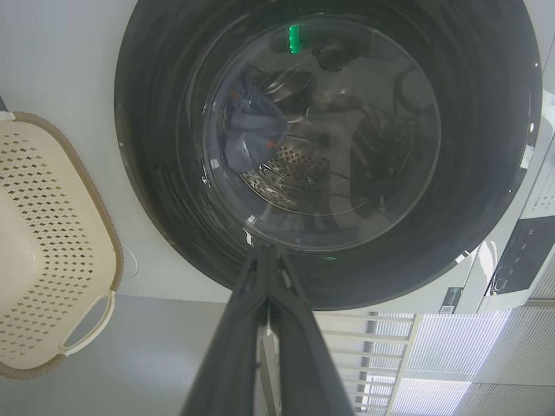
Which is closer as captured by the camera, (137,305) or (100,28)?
(100,28)

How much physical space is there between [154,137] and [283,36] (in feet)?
0.622

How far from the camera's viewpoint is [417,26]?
25.8 centimetres

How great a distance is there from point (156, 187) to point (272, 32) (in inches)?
9.19

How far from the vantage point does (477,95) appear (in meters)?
0.271

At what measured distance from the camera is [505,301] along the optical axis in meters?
0.455

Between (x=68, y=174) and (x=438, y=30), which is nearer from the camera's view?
(x=438, y=30)

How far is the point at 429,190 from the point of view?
33.7cm

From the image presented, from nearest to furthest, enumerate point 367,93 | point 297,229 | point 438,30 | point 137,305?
point 438,30, point 367,93, point 297,229, point 137,305

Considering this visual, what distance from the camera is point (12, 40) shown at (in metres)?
0.330

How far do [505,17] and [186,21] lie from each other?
0.963 feet

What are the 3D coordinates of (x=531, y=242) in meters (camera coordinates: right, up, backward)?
(0.362, -0.050, -0.390)

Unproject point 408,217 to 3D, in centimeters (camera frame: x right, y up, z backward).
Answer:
(16.8, -1.3, -36.0)

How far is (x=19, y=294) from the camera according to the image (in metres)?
0.415

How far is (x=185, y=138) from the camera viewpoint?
13.57 inches

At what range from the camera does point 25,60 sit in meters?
0.341

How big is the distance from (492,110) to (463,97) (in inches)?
1.21

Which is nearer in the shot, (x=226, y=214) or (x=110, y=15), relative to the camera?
(x=110, y=15)

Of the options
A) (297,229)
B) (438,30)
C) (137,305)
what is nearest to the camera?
(438,30)

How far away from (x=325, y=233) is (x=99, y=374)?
54.7cm

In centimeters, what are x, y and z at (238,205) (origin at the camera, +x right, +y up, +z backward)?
(-5.9, 0.3, -43.3)

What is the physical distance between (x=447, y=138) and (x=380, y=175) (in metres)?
0.094

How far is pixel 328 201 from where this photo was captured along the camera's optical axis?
1.405 feet
